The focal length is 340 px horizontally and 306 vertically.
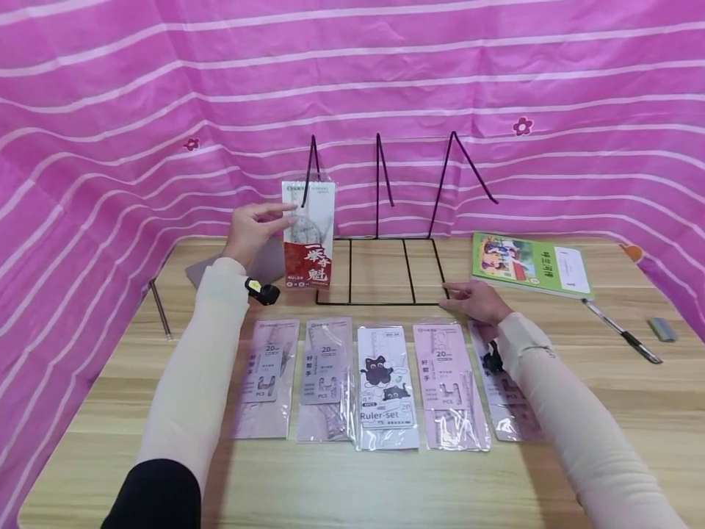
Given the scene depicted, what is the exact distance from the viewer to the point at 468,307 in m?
0.582

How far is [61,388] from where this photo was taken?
0.475 m

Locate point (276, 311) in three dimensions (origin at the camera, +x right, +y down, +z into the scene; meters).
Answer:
(-0.143, 0.098, 0.637)

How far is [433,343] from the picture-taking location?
589mm

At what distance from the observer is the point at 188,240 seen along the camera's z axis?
0.806m

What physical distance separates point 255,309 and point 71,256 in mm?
301

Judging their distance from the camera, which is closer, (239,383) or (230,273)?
(230,273)

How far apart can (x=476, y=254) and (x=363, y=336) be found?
321 millimetres

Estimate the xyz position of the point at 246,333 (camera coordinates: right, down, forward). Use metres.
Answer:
(-0.191, 0.137, 0.606)

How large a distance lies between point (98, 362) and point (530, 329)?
671mm

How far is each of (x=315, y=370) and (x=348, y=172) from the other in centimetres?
41.1

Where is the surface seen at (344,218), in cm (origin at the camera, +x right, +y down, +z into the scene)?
(-1.9, -11.2, 75.5)

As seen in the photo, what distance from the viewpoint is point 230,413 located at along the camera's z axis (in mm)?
498

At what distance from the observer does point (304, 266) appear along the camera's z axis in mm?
586

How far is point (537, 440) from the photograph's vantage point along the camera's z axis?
476 millimetres

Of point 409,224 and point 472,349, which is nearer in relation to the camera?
point 472,349

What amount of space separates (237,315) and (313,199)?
229mm

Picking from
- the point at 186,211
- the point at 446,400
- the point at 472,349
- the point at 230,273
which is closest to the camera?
the point at 230,273

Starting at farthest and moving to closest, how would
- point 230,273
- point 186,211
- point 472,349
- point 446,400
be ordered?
point 186,211, point 472,349, point 446,400, point 230,273

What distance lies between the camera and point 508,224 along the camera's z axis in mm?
777

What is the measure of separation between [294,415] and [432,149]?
0.547 m

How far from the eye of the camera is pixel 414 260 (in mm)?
745
